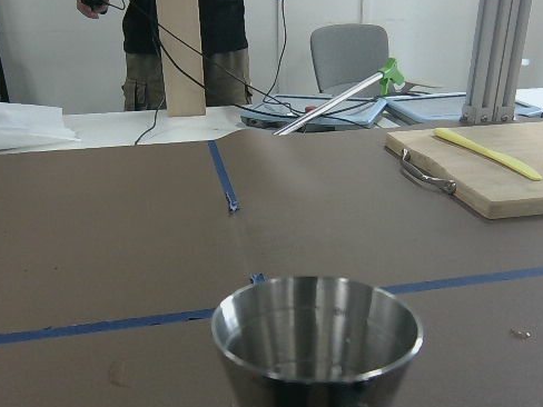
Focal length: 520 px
**Question:** Estimate depth: pixel (177, 196).
**Answer:** About 51 cm

**Question:** Say how far pixel (278, 398) is from pixel (183, 185).
**Answer:** About 41 cm

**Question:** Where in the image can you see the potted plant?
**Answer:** I can't tell, because I don't see any potted plant.

